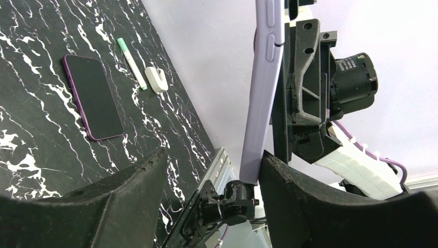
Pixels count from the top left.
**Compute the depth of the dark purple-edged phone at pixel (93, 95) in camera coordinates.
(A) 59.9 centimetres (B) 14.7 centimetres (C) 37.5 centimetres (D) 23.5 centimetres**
(C) 37.5 centimetres

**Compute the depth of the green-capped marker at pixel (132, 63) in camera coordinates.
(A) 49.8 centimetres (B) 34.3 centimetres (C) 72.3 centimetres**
(A) 49.8 centimetres

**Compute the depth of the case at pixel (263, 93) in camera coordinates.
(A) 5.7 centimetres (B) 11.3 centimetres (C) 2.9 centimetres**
(B) 11.3 centimetres

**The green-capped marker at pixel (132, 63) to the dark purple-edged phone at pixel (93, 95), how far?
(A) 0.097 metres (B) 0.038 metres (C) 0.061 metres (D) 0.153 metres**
(D) 0.153 metres

